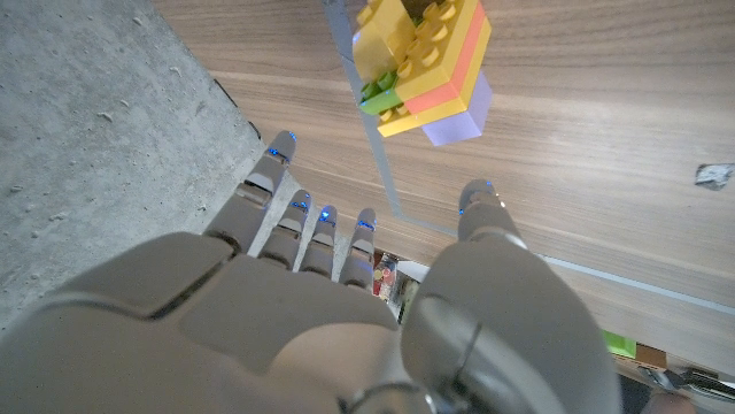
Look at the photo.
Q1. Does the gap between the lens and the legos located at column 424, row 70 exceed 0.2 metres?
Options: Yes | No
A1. No

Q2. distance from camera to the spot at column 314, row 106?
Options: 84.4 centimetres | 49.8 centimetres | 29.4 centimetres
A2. 29.4 centimetres

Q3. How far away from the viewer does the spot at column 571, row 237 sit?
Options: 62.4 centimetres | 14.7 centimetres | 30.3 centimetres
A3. 30.3 centimetres

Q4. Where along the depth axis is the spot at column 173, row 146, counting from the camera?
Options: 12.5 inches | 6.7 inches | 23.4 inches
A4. 12.5 inches

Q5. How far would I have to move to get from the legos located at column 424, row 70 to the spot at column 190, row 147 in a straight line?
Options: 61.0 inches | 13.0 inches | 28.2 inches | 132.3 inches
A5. 13.0 inches

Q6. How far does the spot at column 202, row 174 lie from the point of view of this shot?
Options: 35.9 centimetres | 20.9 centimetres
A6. 35.9 centimetres

